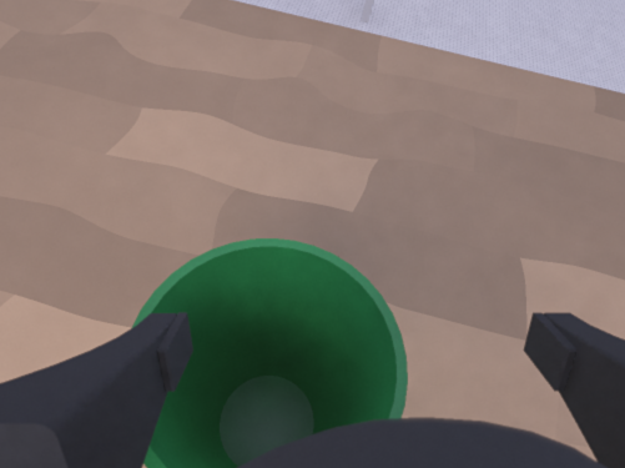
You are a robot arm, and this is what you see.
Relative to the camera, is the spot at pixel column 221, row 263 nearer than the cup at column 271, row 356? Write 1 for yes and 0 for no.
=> 1
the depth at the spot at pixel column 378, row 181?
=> roughly 297 millimeters
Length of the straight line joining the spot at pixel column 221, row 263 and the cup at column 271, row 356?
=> roughly 81 millimeters
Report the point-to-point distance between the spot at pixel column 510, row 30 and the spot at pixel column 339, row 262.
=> roughly 2489 millimeters
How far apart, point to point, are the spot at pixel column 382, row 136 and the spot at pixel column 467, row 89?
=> roughly 108 millimeters
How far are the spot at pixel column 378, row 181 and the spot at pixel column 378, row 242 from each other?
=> roughly 53 millimeters
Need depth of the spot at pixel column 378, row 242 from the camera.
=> roughly 267 millimeters
